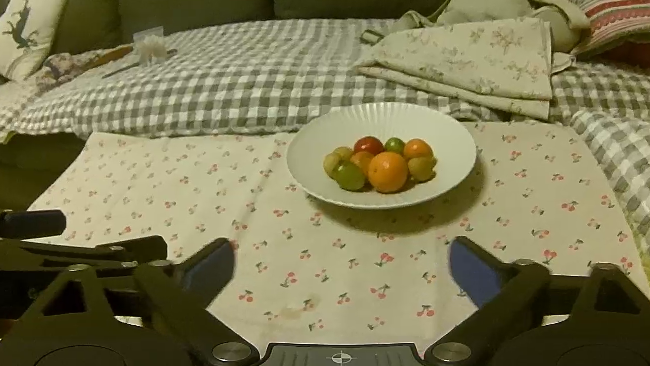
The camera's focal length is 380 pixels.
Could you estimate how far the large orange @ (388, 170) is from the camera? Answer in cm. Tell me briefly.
Depth: 37 cm.
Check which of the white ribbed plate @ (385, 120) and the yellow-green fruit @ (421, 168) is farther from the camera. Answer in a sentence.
The white ribbed plate is the more distant one.
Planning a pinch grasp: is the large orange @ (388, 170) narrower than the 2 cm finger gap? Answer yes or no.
no
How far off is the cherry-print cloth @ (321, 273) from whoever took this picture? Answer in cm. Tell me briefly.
Estimated at 32 cm.
